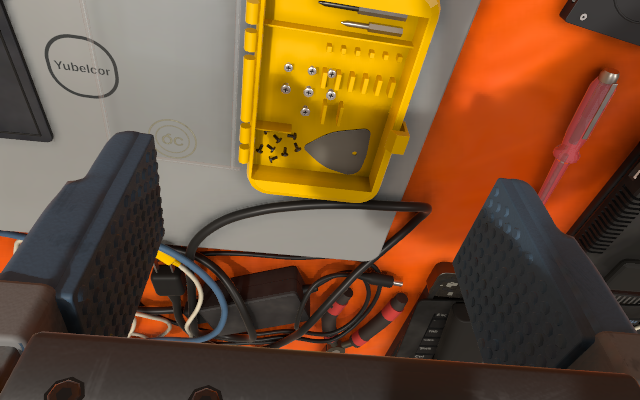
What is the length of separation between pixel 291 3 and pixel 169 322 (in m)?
0.327

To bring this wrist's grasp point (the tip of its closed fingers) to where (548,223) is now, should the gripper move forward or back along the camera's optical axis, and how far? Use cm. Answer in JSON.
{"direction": "back", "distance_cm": 2.1}

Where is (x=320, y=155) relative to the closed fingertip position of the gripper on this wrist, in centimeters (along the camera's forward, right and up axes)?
(13.1, -0.1, 2.9)

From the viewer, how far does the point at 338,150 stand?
0.260 m

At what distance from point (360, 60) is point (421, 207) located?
0.118 metres

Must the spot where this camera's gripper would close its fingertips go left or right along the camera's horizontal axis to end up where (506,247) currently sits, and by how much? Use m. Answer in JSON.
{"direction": "right", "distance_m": 0.048}

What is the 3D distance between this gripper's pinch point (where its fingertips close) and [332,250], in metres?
0.201

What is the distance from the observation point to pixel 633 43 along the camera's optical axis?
237 millimetres

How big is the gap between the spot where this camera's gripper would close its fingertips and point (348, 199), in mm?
139

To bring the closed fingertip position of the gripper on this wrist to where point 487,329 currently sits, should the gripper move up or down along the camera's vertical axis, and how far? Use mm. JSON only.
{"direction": "down", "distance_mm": 34}

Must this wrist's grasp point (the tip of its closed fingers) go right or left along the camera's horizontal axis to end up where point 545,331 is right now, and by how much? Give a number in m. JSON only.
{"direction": "right", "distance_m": 0.049}

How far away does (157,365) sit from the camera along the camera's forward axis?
0.200 ft

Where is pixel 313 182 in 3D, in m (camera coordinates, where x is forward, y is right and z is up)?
(0.264, -0.004, 0.011)

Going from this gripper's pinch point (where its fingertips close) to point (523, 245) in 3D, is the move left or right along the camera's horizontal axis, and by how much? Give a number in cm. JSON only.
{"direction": "right", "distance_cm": 5.0}

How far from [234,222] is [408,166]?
12.5 centimetres

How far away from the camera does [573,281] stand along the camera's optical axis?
9.6 cm

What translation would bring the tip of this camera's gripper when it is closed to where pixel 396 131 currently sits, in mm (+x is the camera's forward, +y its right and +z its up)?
(99, 40, 38)

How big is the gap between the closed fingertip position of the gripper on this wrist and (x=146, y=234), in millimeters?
50

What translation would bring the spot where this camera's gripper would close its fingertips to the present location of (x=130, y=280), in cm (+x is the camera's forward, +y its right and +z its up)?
(-2.4, -4.8, -1.8)

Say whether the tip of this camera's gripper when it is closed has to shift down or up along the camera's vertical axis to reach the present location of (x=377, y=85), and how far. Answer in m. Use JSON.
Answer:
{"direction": "up", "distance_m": 0.061}
